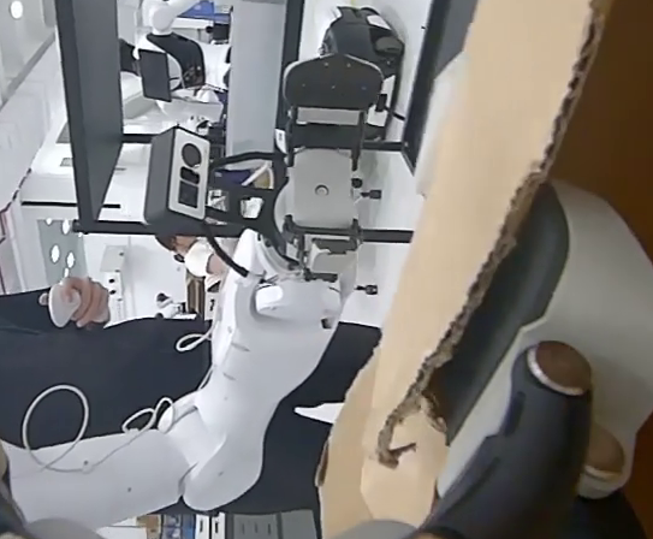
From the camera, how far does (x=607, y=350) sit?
8.1cm

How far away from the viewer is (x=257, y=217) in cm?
40.8

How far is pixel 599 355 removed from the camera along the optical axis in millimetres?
81

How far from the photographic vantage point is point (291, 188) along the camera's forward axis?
371 mm

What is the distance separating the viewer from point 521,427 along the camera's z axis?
74 millimetres

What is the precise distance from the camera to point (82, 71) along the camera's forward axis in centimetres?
76.6

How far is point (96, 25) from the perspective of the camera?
31.95 inches

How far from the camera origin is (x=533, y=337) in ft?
0.273

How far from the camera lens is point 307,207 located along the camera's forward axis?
14.56 inches
